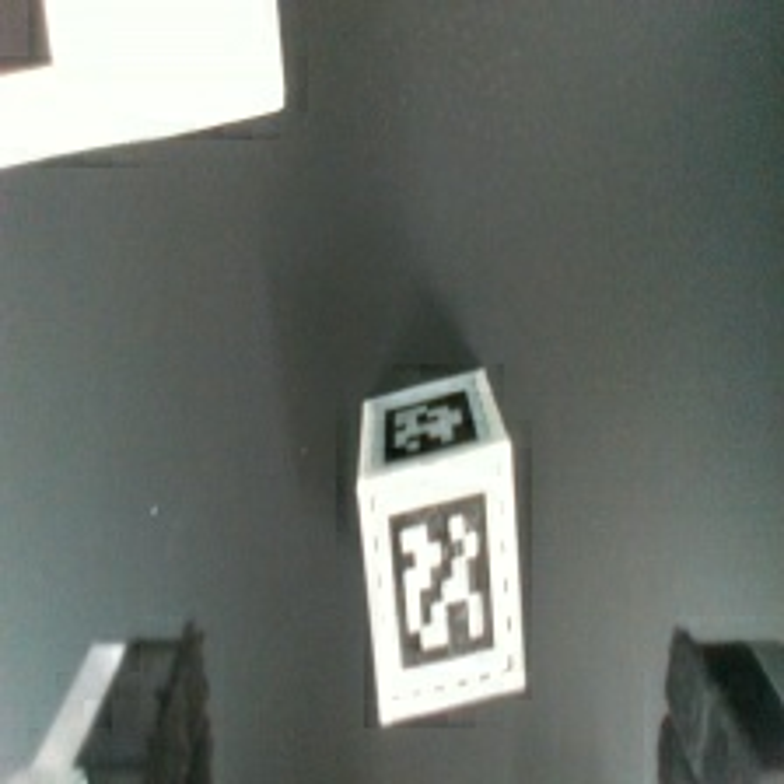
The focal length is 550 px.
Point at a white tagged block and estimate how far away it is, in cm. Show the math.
Pixel: (435, 474)
Endpoints: (367, 553), (517, 540)
Size in pixels = sqrt((517 - 367)^2 + (553 - 540)^2) = 151 px
True size ≈ 3.0 cm
Distance = focal length * true size / size in pixels = 550 * 3.0 / 151 = 10.9 cm
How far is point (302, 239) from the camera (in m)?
0.131
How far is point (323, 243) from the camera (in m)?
0.132
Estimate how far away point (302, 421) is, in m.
0.138
